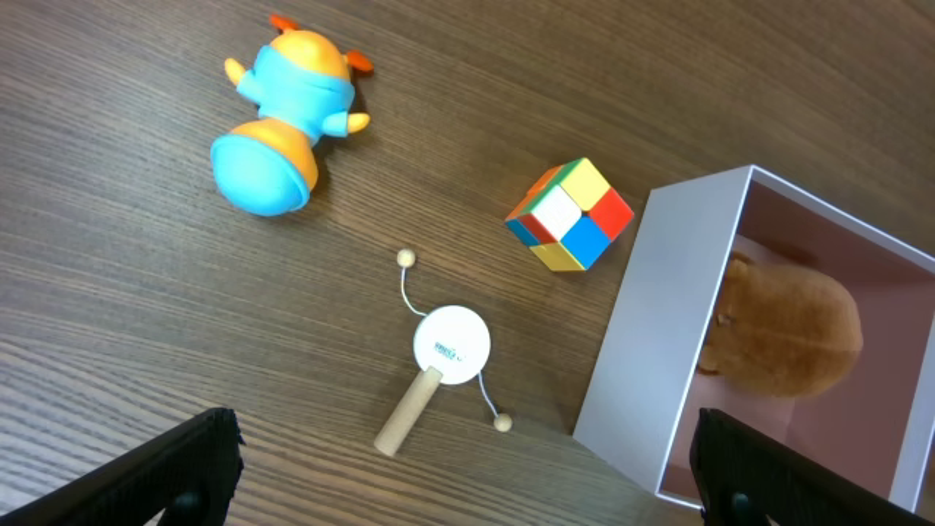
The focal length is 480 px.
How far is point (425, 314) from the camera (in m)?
0.308
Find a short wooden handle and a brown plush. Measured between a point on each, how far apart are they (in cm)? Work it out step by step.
Short wooden handle: pixel (417, 396), depth ≈ 29.2 cm
Brown plush: pixel (783, 342), depth ≈ 29.6 cm
Gap in the image plane ≈ 23.2 cm
Depth gap = 29.6 - 29.2 = 0.4 cm
Straight-line distance = √(gap in the image plane² + depth gap²) = √(23.2² + 0.4²) = 23.2 cm
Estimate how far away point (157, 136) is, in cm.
27.0
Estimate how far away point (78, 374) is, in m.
0.258
